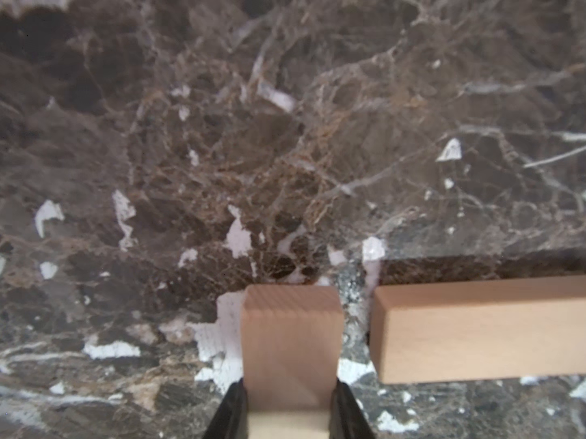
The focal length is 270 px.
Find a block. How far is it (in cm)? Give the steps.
Pixel: (505, 328)
Edges: (516, 279), (521, 376)
Span in the image = √((521 − 516)² + (376 − 279)²) = 97 px
Real span ≈ 3.3 cm
Depth = focal length × real span / span in the image = 270 × 3.3 / 97 = 9.2 cm
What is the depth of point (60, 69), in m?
0.073
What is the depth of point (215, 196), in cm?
8.5
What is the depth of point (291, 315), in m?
0.076
